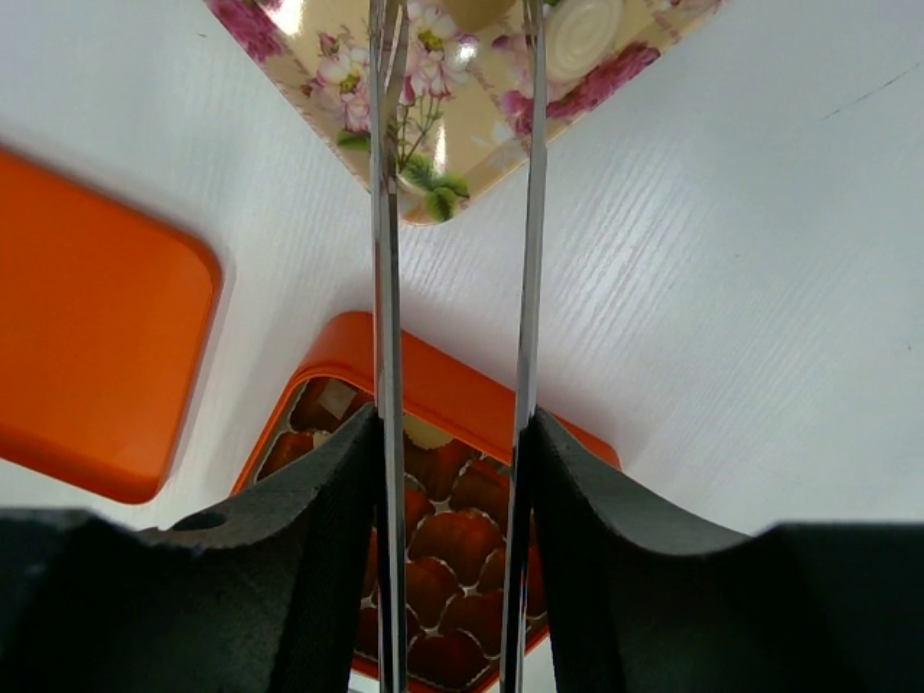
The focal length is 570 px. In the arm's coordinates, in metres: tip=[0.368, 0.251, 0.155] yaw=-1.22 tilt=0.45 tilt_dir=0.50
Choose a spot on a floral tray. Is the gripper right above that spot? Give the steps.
Floral tray: at (467, 100)
Where the gripper would land: (479, 267)
Error right in the image ≈ -0.006 m
Error up in the image ≈ 0.074 m
Image right, in the arm's axes = (cos(yaw), sin(yaw)) = (cos(-1.22), sin(-1.22)) = (0.344, -0.939)
Image up, in the arm's axes = (-sin(yaw), cos(yaw)) = (0.939, 0.344)
Move = error right × image right + error up × image up = -0.006 × (0.344, -0.939) + 0.074 × (0.939, 0.344) = (0.067, 0.031) m
Goal = tip + move = (0.368, 0.251) + (0.067, 0.031) = (0.435, 0.282) m
Length of the move = √(0.067² + 0.031²) = 0.074 m
Lined up (within 0.02 m)? 0.074 ≥ 0.02, so no
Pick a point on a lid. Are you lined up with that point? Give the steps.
Lid: at (107, 292)
Where the gripper would land: (479, 267)
Error right in the image ≈ -0.191 m
Error up in the image ≈ -0.018 m
Image right, in the arm's axes = (cos(yaw), sin(yaw)) = (cos(-1.22), sin(-1.22)) = (0.344, -0.939)
Image up, in the arm's axes = (-sin(yaw), cos(yaw)) = (0.939, 0.344)
Move = error right × image right + error up × image up = -0.191 × (0.344, -0.939) + (-0.018) × (0.939, 0.344) = (-0.083, 0.173) m
Goal = tip + move = (0.368, 0.251) + (-0.083, 0.173) = (0.285, 0.424) m
Length of the move = √((-0.083)² + 0.173²) = 0.192 m
Lined up (within 0.02 m)? 0.192 ≥ 0.02, so no
